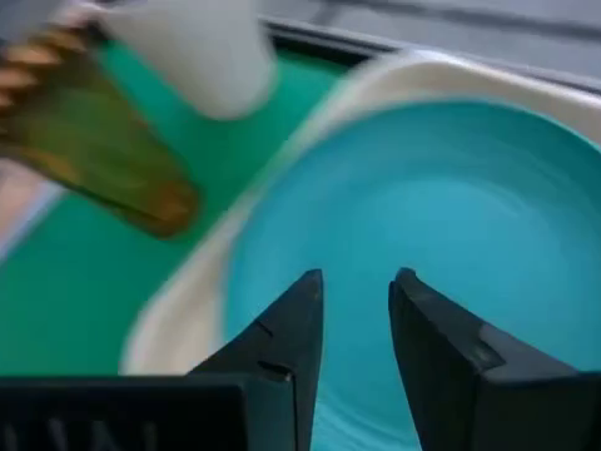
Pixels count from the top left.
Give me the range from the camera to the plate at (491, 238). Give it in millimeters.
270 mm.

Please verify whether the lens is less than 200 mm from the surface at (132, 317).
No.

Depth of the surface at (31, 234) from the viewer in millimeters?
484 mm.

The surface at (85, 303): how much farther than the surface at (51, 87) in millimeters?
135 mm.

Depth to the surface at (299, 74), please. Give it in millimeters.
463 mm.

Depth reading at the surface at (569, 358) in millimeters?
216 mm.

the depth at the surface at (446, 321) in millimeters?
71 mm.

